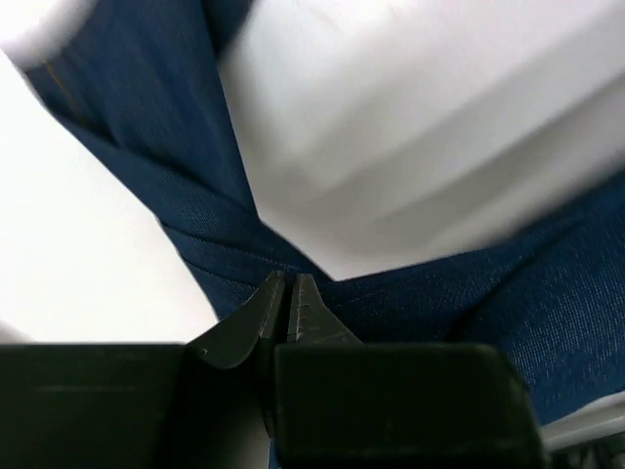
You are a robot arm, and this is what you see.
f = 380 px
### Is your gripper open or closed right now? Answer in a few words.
Closed, or nearly so

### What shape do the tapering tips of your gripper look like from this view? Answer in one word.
Triangular

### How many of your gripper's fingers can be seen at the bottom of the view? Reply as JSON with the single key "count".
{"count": 2}

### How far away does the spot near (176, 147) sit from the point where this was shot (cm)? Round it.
22

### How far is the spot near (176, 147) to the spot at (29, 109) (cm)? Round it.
10

